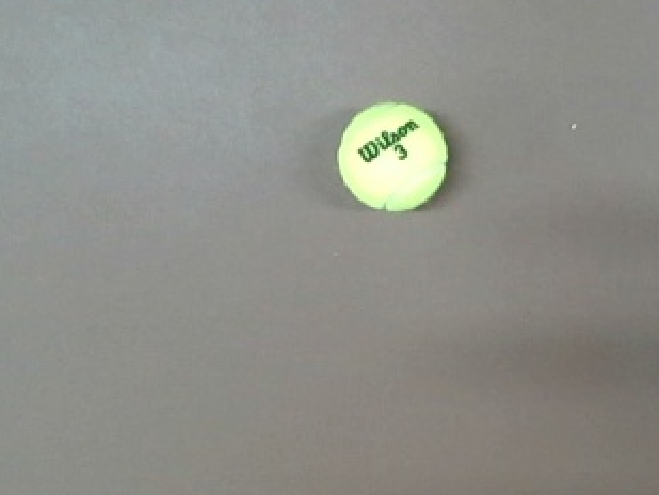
[request] Camera distance of point <423, 45>? Use cm.
[reply] 55.5 cm
[request] What distance separates point <357, 220> from the camera? Use cm.
[reply] 57.6 cm
[request] Judge whether point <342, 427> lies more than 30 cm away from the camera.
[reply] yes
[request] Estimate how far from the lens point <197, 201> is. Use cm.
[reply] 58.9 cm
[request] How far back from the lens is point <649, 391>? Use cm.
[reply] 56.4 cm
[request] Camera distance of point <274, 150>? Use cm.
[reply] 57.7 cm
[request] Please determine how far apart point <154, 124> and point <274, 150> are. Use cm.
[reply] 8.3 cm
